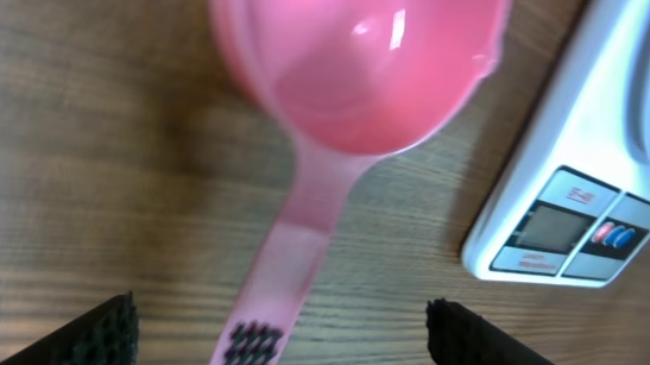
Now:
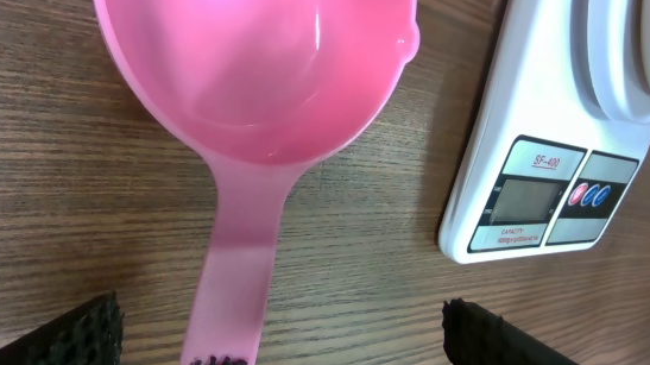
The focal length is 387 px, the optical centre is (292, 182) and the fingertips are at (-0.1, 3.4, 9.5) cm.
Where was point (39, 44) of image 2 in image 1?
[145, 8]
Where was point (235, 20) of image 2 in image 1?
[325, 11]
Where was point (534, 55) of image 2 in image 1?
[592, 90]
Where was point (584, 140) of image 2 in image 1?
[619, 181]
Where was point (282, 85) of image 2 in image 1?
[354, 79]
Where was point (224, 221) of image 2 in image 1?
[297, 198]
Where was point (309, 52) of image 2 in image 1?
[383, 52]
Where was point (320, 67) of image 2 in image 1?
[392, 68]
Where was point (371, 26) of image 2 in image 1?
[453, 37]
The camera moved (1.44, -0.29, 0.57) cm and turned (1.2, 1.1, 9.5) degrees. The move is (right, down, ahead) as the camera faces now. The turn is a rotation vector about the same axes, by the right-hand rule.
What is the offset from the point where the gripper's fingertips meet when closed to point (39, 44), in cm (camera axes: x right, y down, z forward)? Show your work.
Same point in image 1: (145, 8)
Lens distortion: small
With the camera's turn undone = (145, 8) rotated by (-1.2, -1.1, -9.5) degrees = (112, 43)
Parallax in x = 112 - 39 = 73 px
Pixels from centre = 112 - 292 = -180 px
Depth = (focal length · move right - pixels from centre · move ahead) / parallax = (387 · 1.44 - (-180) · 0.57) / 73 = (557.28 - (-102.6)) / 73 = 659.88 / 73 = 9.0 cm
Right of the camera = (x - centre x) · depth / focal length = (39 - 292) · 9.0 / 387 = -5.9 cm
Down from the camera = (y - centre y) · depth / focal length = (44 - 182) · 9.0 / 387 = -3.2 cm
From the fingertips = (right, down, depth) - fingertips = (-5.9, -3.2, 9.0) - (-0.1, 3.4, 9.5) = (-5.8, -6.6, -0.5) cm
Is that point where the fingertips would close? no
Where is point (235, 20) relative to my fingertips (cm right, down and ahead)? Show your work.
Same point in image 1: (325, 11)
Lens distortion: small
With the camera's turn undone = (325, 11) rotated by (-1.2, -1.1, -9.5) degrees = (290, 18)
Parallax in x = 290 - 235 = 55 px
Pixels from centre = 290 - 292 = -2 px
Depth = (focal length · move right - pixels from centre · move ahead) / parallax = (387 · 1.44 - (-2) · 0.57) / 55 = (557.28 - (-1.14)) / 55 = 558.42 / 55 = 10.2 cm
Right of the camera = (x - centre x) · depth / focal length = (235 - 292) · 10.2 / 387 = -1.5 cm
Down from the camera = (y - centre y) · depth / focal length = (20 - 182) · 10.2 / 387 = -4.3 cm
From the fingertips = (right, down, depth) - fingertips = (-1.5, -4.3, 10.2) - (-0.1, 3.4, 9.5) = (-1.4, -7.7, 0.7) cm
Is that point where the fingertips would close? no
